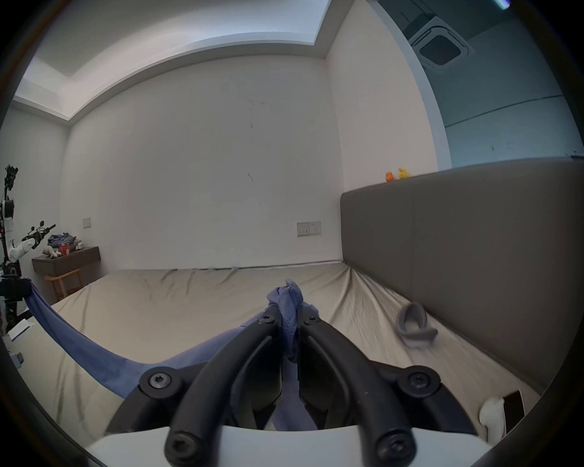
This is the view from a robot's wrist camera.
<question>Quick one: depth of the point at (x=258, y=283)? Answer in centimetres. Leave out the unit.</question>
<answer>94.8</answer>
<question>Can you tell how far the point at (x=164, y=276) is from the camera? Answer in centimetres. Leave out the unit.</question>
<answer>101.0</answer>
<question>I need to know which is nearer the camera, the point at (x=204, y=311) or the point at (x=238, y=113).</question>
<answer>point at (x=204, y=311)</answer>
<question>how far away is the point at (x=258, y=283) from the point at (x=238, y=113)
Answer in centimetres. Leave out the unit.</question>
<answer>120.6</answer>
